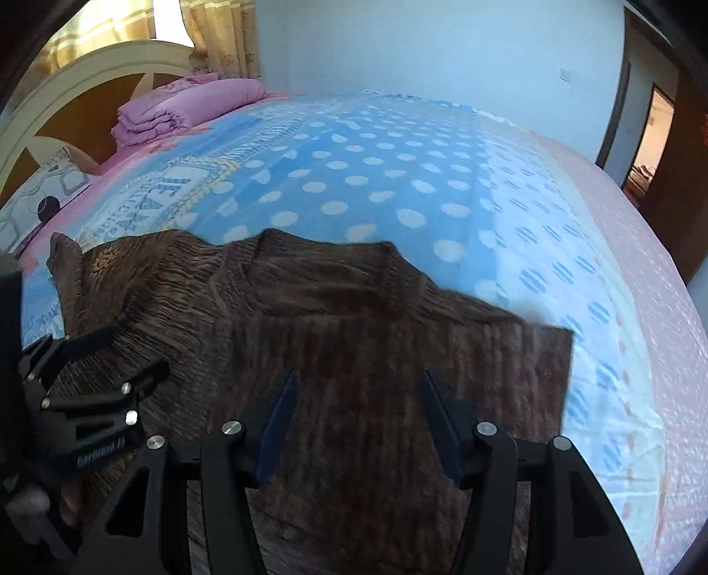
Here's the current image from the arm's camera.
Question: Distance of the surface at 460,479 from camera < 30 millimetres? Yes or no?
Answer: no

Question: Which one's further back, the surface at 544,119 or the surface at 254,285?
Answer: the surface at 544,119

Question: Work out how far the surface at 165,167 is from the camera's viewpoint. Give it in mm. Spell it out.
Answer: three hundred ninety-eight millimetres

